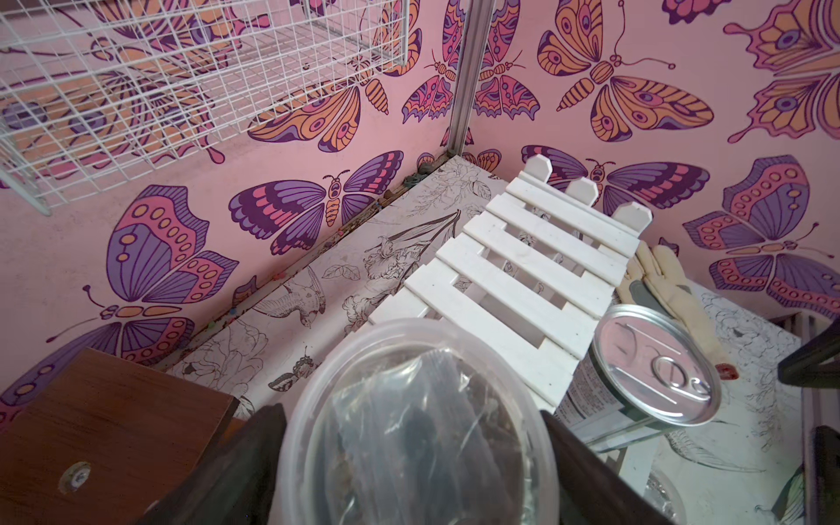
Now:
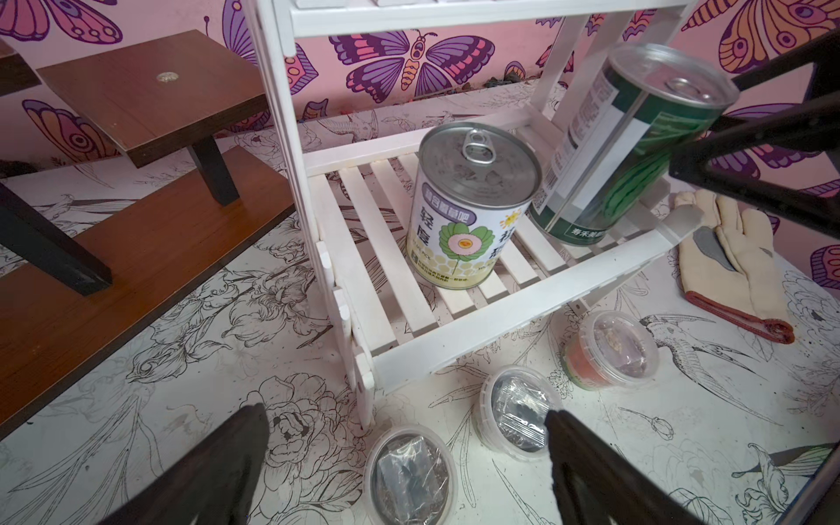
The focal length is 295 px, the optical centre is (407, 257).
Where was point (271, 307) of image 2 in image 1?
out of view
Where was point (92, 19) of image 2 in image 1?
out of view
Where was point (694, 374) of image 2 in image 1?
[690, 453]
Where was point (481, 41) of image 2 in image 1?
[390, 154]
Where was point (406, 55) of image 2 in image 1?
[325, 199]
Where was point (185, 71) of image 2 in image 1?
[89, 442]
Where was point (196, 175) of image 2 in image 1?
hidden
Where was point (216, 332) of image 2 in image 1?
out of view
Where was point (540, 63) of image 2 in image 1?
[443, 144]
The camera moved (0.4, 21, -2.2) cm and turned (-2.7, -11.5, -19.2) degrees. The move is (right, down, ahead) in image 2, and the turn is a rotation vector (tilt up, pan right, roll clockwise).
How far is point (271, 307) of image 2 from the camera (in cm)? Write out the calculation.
In image 1: out of view, so can't triangulate
Estimated depth ≈ 33.7 cm
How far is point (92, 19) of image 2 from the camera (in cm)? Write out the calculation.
In image 1: out of view, so can't triangulate
Estimated depth ≈ 34.5 cm
